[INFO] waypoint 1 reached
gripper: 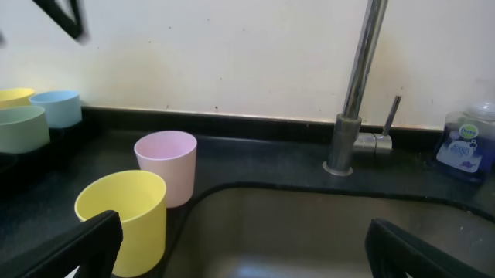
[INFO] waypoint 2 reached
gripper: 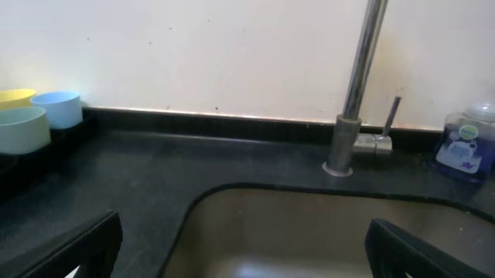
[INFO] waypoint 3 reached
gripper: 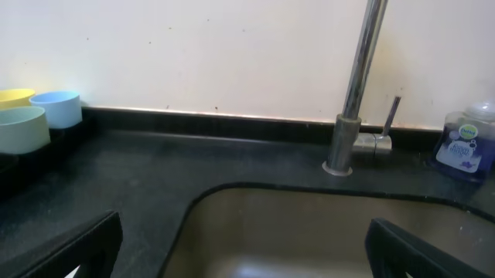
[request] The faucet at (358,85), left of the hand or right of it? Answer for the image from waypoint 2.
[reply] Relative to the end effector, the faucet at (358,85) falls on the right.
